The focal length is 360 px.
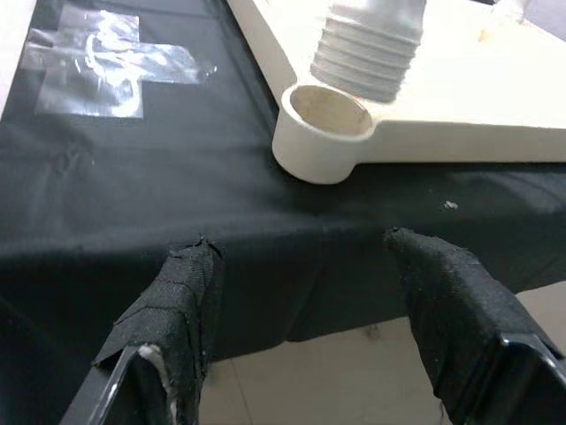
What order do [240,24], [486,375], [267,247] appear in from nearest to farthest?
[486,375]
[267,247]
[240,24]

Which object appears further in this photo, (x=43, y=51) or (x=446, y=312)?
(x=43, y=51)

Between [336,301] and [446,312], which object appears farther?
[336,301]

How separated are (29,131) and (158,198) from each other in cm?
8.4

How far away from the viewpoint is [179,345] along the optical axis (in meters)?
0.066

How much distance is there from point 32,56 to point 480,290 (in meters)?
0.298

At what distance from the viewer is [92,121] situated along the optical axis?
22.0 centimetres

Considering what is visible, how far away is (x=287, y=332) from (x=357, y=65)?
0.193 m

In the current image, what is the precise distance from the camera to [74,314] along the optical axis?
0.181m

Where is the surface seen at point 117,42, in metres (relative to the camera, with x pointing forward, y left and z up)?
(0.284, 0.133, 0.133)

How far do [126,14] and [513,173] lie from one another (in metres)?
0.365

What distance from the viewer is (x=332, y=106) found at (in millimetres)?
236

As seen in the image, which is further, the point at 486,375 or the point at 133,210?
the point at 133,210

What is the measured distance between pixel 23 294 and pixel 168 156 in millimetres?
102

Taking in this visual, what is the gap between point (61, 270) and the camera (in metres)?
0.164

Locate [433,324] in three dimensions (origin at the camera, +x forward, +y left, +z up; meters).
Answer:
(0.079, -0.033, -0.025)

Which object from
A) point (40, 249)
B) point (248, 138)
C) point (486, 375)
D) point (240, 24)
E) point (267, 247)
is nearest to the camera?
point (486, 375)

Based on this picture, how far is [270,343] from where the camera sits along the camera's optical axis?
0.270 metres

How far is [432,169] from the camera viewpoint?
0.919 ft

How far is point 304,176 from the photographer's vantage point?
0.751 feet

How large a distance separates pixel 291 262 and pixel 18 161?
156mm

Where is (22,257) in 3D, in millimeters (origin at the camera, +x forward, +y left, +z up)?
(157, 115, -20)

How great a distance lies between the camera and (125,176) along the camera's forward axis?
19.9 centimetres
